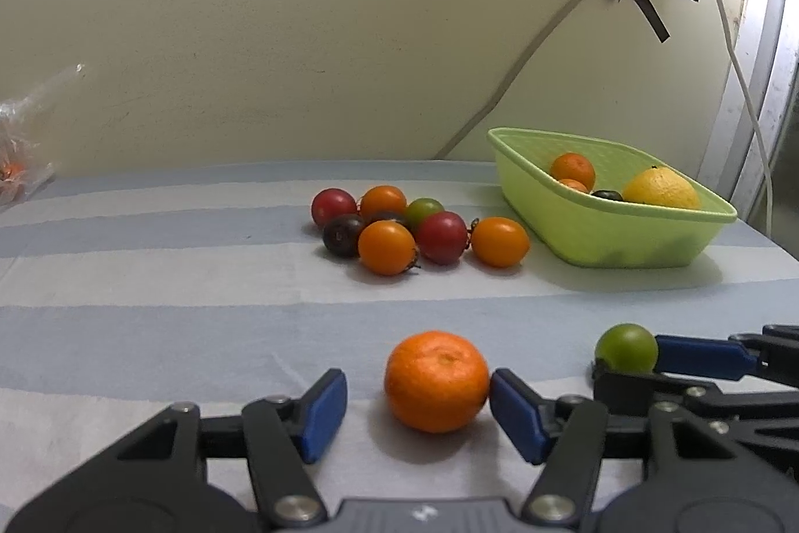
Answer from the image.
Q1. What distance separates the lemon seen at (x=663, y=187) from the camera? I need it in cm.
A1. 27.3 centimetres

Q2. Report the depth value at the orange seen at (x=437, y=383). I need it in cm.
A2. 13.3 centimetres

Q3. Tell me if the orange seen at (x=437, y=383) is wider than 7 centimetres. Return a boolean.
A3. false

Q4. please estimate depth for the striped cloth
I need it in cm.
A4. 19.8 centimetres

